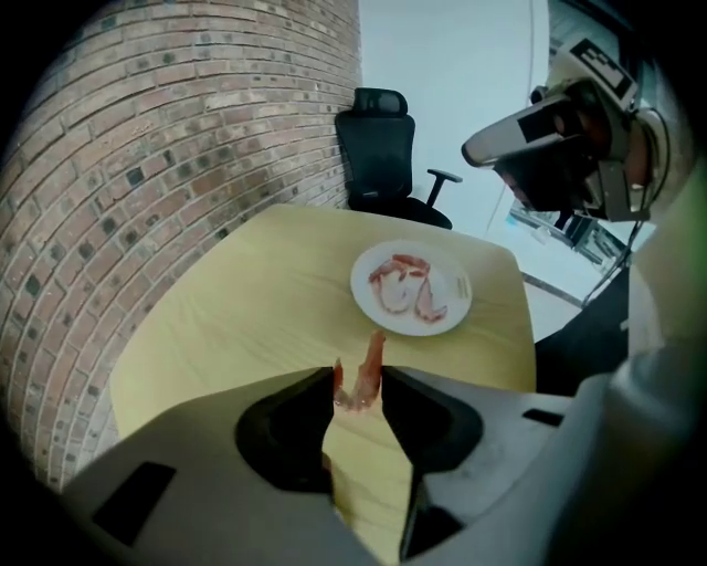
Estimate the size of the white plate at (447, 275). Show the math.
Real size: about 15.1 cm
Edge pixels: (352, 269), (468, 307)
Apparent size = sqrt((468 - 352)^2 + (307 - 269)^2) = 122 px
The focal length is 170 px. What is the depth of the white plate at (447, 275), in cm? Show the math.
Depth = focal length * real size / apparent size = 170 * 15.1 / 122 = 21.0 cm
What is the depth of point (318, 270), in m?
0.240
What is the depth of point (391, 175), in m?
0.959
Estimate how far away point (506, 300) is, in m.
0.183
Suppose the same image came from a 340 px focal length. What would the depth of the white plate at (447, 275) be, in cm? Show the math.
Depth = focal length * real size / apparent size = 340 * 15.1 / 122 = 42.1 cm
